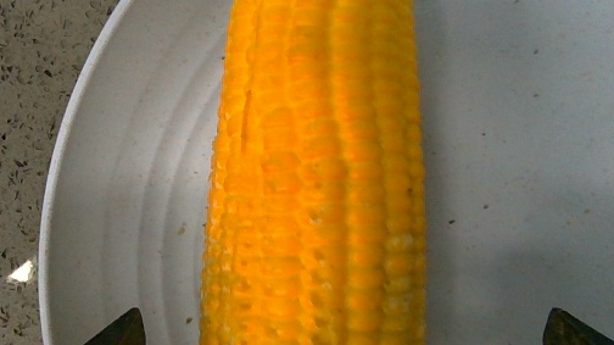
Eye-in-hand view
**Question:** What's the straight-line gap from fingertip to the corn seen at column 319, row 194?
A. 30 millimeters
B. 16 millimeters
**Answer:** A.

